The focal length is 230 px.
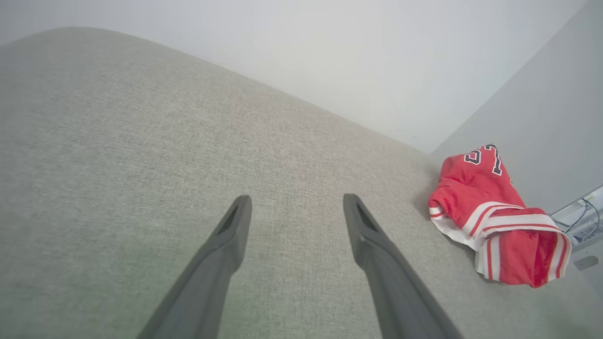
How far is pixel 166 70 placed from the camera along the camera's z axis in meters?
0.296

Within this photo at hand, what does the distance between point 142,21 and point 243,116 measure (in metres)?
0.368

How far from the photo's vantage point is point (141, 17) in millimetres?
440

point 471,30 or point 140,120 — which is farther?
point 471,30

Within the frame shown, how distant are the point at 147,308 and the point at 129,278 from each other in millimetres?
21

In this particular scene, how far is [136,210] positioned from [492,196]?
0.407 meters

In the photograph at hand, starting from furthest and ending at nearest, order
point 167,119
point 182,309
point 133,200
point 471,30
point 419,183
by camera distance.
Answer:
point 471,30, point 419,183, point 167,119, point 133,200, point 182,309

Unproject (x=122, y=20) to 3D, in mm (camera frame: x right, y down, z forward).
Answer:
(-349, -283, 439)

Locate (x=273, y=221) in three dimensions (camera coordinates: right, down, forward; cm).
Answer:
(-2.2, 5.0, 19.8)

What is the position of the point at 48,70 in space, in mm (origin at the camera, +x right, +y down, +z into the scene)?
(-257, -95, 223)

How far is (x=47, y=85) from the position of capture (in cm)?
20.9

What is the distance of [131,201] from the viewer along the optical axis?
0.541 feet

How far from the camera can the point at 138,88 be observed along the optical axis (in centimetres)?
25.1

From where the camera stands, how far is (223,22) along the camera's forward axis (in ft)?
1.514

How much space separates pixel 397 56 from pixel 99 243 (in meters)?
0.608

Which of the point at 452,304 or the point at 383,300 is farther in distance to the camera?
the point at 452,304

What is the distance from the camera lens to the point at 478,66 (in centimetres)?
56.1

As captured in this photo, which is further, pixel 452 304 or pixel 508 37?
pixel 508 37

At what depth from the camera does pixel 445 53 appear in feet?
1.762

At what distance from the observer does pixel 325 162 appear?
0.926 feet

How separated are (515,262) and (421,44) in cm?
47.0

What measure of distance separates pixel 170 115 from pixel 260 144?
9.7cm

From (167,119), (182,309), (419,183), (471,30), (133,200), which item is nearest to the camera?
(182,309)
